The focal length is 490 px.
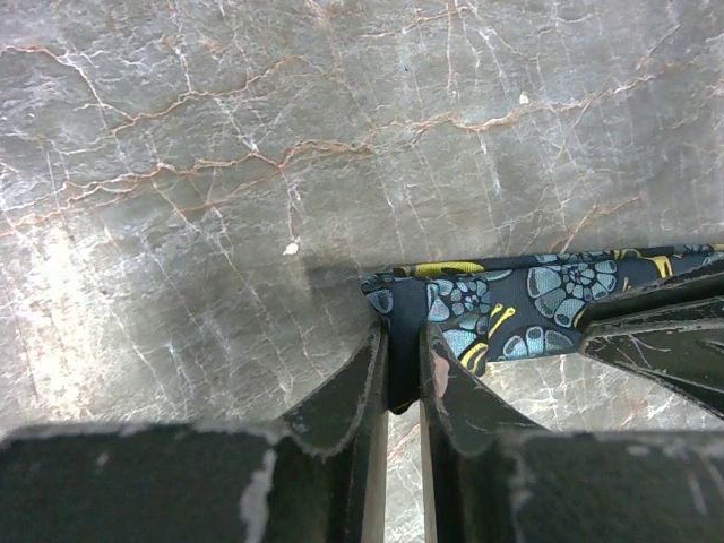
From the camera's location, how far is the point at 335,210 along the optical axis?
16.0cm

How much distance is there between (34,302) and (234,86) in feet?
0.26

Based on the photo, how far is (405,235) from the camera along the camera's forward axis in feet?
0.56

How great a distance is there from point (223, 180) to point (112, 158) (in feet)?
0.09

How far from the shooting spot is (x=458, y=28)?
0.17 m

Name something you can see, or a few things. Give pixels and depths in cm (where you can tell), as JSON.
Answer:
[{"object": "tie", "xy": [511, 307]}, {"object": "table", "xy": [92, 260], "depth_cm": 13.8}]

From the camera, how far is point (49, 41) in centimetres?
13.1

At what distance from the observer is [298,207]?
156 millimetres

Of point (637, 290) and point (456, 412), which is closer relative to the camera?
point (456, 412)

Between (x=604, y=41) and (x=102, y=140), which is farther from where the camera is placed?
(x=604, y=41)

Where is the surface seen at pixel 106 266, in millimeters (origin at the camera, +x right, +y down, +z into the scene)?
(-69, -1, 139)

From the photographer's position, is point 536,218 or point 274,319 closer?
point 274,319

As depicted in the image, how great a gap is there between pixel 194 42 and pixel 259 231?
0.183ft

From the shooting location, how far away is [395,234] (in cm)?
16.8

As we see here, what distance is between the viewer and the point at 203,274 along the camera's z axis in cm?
14.8

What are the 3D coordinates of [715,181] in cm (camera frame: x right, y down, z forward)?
(17.7, -4.5, 22.8)

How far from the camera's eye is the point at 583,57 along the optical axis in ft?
0.63

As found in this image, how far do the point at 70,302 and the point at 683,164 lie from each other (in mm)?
252
